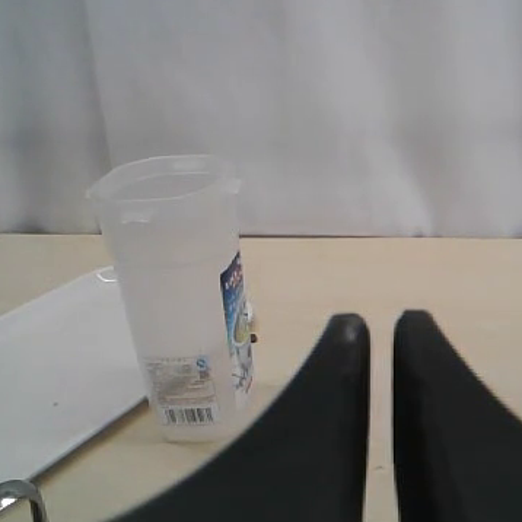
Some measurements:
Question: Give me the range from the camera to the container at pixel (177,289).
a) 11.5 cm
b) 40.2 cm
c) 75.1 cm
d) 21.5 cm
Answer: b

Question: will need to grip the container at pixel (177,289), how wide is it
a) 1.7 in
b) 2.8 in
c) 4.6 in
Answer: b

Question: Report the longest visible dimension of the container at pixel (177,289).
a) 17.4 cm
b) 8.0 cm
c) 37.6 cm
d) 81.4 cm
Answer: a

